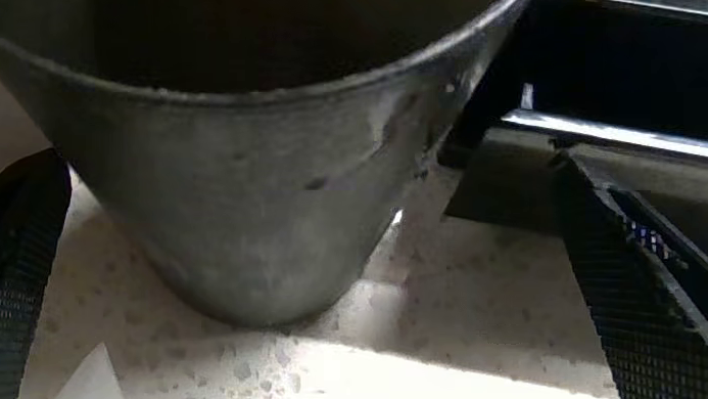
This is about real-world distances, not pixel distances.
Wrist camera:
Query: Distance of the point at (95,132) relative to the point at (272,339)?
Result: Looks like 10.5 cm.
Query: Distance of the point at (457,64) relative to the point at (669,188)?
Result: Looks like 8.9 cm.
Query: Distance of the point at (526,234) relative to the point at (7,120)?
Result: Looks like 20.6 cm.
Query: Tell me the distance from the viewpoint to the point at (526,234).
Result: I'd estimate 18.1 cm.
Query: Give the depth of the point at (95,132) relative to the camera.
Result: Estimated at 6.4 cm.
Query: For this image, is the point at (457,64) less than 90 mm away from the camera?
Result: yes
